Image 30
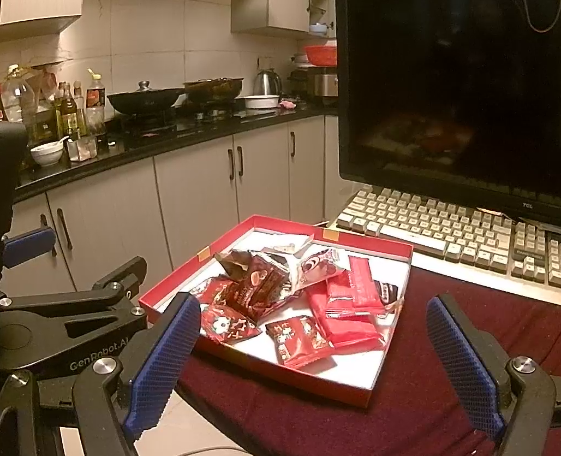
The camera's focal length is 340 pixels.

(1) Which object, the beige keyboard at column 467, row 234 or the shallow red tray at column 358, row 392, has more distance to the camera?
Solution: The beige keyboard
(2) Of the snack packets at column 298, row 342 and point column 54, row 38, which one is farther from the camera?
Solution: Point column 54, row 38
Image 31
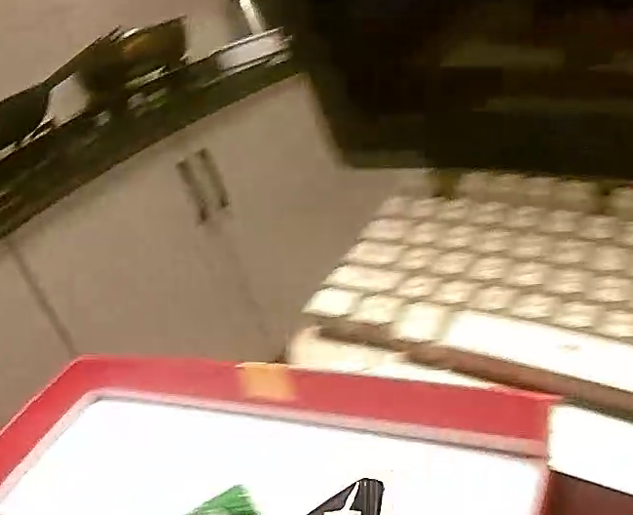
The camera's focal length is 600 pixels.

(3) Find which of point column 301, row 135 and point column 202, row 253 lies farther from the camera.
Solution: Point column 301, row 135
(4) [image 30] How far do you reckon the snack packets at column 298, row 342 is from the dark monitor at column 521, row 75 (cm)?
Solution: Approx. 47.0 cm
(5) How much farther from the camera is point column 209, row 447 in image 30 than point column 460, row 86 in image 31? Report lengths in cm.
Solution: 54.8 cm
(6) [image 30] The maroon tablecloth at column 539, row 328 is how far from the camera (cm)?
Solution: Approx. 30.0 cm
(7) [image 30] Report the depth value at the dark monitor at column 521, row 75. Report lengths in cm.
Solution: Approx. 36.0 cm
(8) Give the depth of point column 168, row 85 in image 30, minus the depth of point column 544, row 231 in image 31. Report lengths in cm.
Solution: 127.4 cm
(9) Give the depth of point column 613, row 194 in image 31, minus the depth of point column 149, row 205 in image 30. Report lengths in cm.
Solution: -78.0 cm
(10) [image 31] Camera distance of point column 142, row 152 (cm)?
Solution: Approx. 103.9 cm
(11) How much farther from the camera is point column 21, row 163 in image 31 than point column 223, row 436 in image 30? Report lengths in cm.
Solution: 24.1 cm
